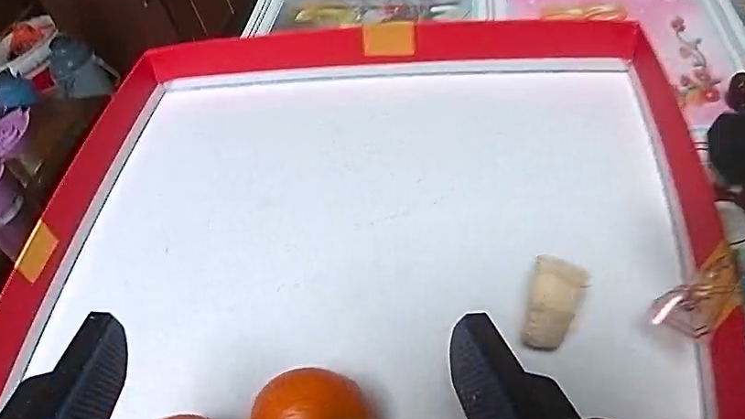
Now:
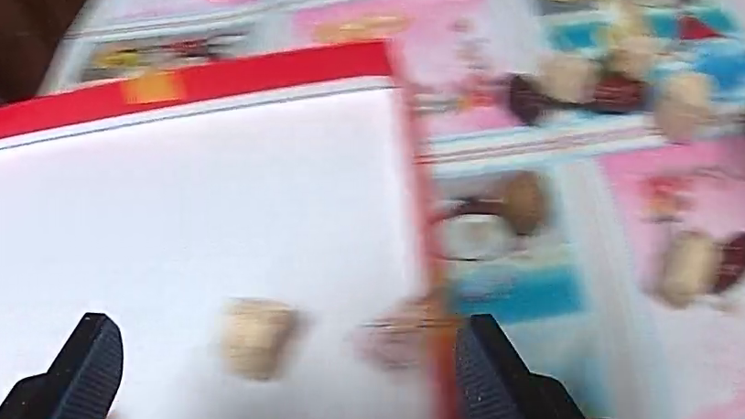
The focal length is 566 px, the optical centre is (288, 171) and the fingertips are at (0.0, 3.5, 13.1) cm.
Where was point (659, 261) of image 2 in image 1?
out of view
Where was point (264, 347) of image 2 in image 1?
[564, 310]
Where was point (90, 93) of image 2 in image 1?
[311, 39]
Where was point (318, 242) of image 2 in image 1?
[588, 213]
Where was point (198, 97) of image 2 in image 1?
[436, 56]
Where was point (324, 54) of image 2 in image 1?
[577, 28]
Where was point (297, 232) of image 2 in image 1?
[565, 201]
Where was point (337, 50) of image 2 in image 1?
[591, 26]
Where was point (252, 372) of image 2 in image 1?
[543, 338]
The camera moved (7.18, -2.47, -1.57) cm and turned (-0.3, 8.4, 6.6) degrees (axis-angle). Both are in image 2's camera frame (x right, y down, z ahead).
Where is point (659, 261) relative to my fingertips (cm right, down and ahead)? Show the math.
Match in image 1: out of view, so can't triangulate
Depth ≈ 18.0 cm
Right of the camera ≈ 14.2 cm
Down from the camera ≈ 3.4 cm
From the fingertips = (right, down, depth) − fingertips = (14.2, 3.4, 18.0) − (0.0, 3.5, 13.1) = (14.2, -0.1, 4.9) cm
Between the fingers? no
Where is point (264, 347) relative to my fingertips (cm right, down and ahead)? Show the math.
Match in image 1: (564, 310)
Lens distortion: too large to triangulate
Depth ≈ 17.7 cm
Right of the camera ≈ -0.8 cm
Down from the camera ≈ 5.7 cm
From the fingertips = (right, down, depth) − fingertips = (-0.8, 5.7, 17.7) − (0.0, 3.5, 13.1) = (-0.8, 2.2, 4.6) cm
Between the fingers? no
